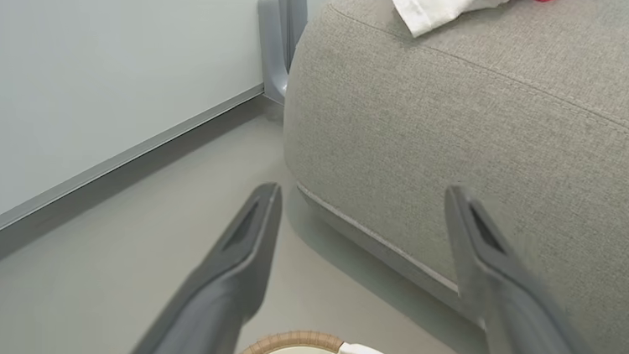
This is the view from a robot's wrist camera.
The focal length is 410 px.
Give the depth of the seat at (611, 139) relative to the camera. Tell me briefly.
Answer:
Depth: 27.1 cm.
Give the depth of the point at (497, 310) relative to the camera. Tell me briefly.
Answer:
Depth: 7.3 cm.
Give the depth of the point at (392, 292) relative to the camera. Tell me briefly.
Answer:
Depth: 53.8 cm.
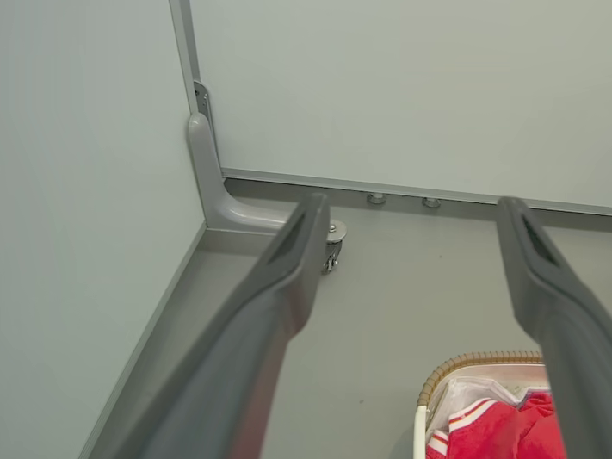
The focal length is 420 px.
Give the depth of the point at (380, 155) relative to the camera. Tell me briefly.
Answer:
Depth: 71.4 cm.
Give the depth of the point at (254, 9) relative to the camera. Tell me briefly.
Answer:
Depth: 58.4 cm.
Give the depth of the point at (9, 199) relative to the camera. Tell me briefly.
Answer:
Depth: 32.9 cm.
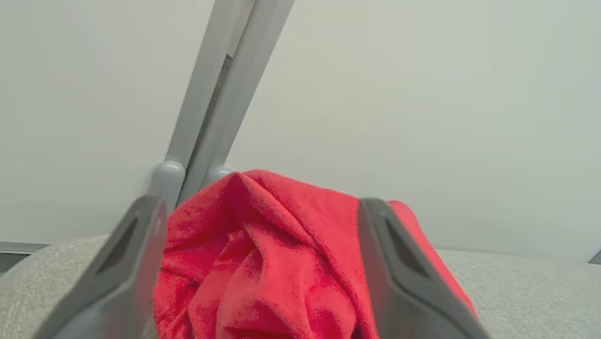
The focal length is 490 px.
Give the depth of the point at (560, 117) relative to the camera. Tell me briefly.
Answer:
Depth: 81.2 cm.
Give the depth of the point at (233, 232) relative to the camera. Tell me briefly.
Answer:
Depth: 25.8 cm.
Give the depth of the point at (569, 53) relative to the camera. Tell me briefly.
Answer:
Depth: 72.9 cm.
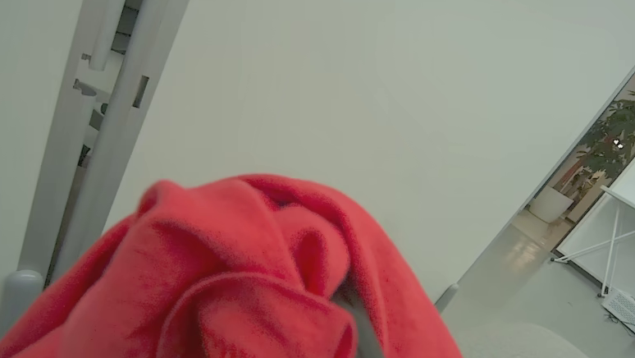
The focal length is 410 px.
Give the depth of the point at (578, 25) relative to the camera. Tell me briefly.
Answer:
Depth: 78.4 cm.
Give the depth of the point at (633, 29) relative to the camera. Tell me briefly.
Answer:
Depth: 90.2 cm.
Give the depth of the point at (171, 94) relative to the camera. Tell me briefly.
Answer:
Depth: 44.7 cm.
